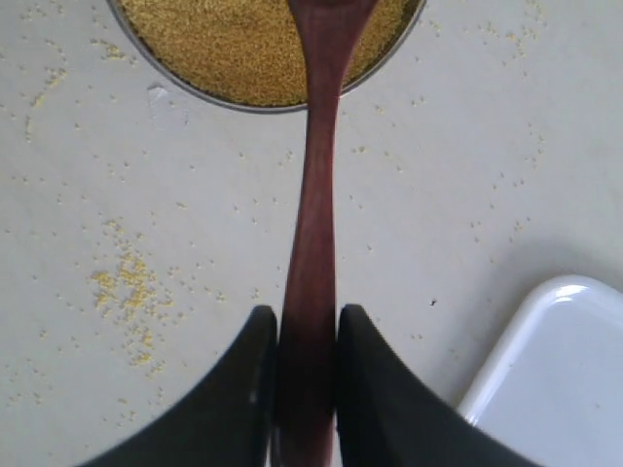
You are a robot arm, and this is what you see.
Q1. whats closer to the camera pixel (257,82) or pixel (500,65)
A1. Pixel (257,82).

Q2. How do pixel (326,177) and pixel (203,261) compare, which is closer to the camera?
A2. pixel (326,177)

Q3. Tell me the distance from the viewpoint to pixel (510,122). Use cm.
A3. That's 27.4 centimeters.

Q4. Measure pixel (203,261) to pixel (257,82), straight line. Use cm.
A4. Somewhere around 11.2 centimeters.

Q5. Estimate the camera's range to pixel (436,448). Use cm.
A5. It's 6.4 centimeters away.

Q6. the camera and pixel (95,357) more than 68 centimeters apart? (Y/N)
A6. N

